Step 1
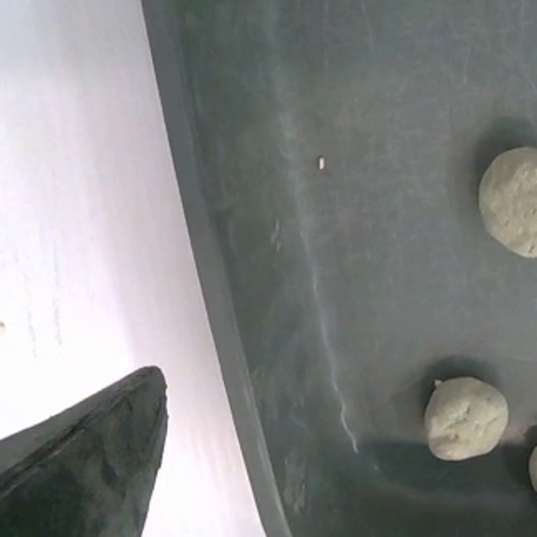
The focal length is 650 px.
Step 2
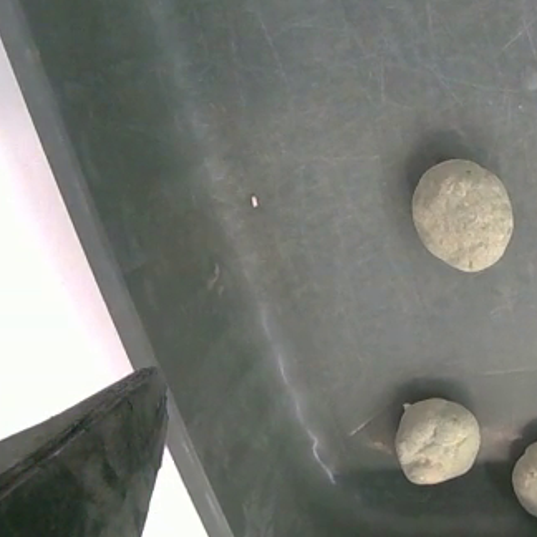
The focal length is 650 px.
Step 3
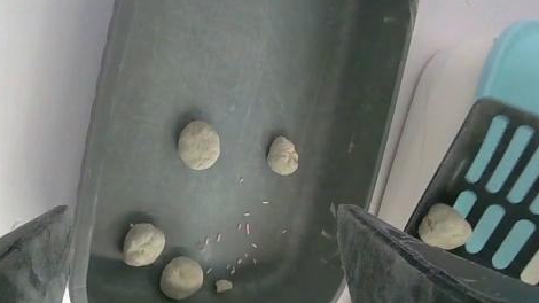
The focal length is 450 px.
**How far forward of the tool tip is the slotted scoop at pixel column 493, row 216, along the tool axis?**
I'd say 12.5 cm.

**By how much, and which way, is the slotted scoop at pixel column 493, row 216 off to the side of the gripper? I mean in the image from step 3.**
Maybe 24.8 cm right.

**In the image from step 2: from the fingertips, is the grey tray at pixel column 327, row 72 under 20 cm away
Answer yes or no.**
yes

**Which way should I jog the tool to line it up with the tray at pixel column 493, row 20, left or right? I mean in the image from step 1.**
Right, as far as I can tell.

